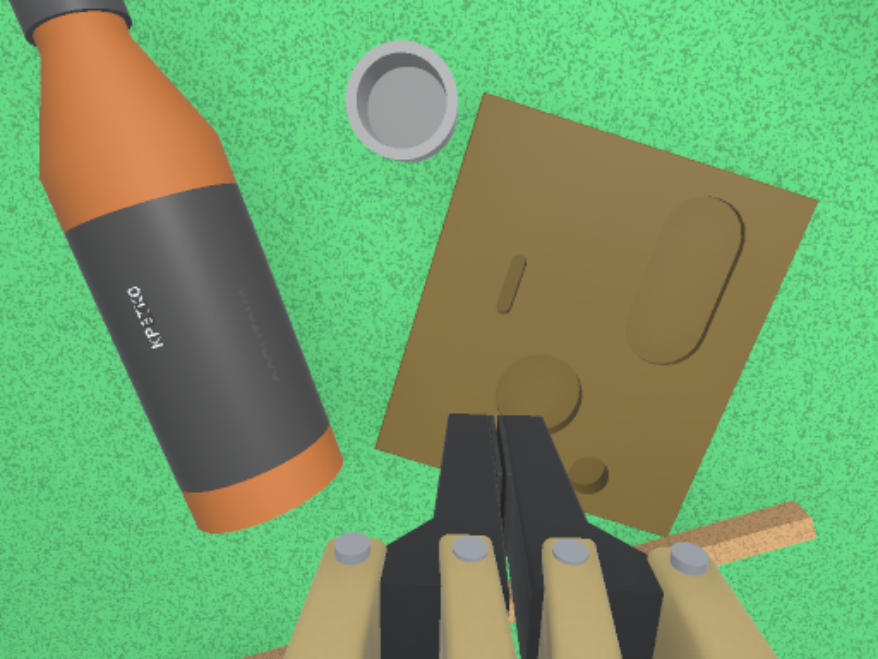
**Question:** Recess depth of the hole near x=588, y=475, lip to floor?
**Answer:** about 0.8 cm

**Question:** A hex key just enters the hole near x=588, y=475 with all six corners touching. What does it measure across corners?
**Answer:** about 1.5 cm

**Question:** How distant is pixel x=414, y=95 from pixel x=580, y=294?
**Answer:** about 8.9 cm

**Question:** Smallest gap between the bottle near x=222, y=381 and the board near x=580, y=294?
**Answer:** about 1.3 cm

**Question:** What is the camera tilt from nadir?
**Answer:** about 13 degrees

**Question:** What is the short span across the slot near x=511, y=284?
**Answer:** about 0.5 cm

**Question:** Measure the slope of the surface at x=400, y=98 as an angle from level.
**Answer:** about 0 degrees

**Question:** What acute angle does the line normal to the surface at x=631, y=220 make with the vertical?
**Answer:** about 0 degrees

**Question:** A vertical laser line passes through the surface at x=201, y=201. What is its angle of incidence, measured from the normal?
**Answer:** about 55 degrees

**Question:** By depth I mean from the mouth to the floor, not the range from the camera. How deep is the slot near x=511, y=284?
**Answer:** about 0.5 cm

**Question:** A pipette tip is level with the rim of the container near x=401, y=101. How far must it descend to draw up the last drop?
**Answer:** about 2.1 cm

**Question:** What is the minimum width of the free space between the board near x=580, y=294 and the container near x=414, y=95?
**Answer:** about 0.6 cm

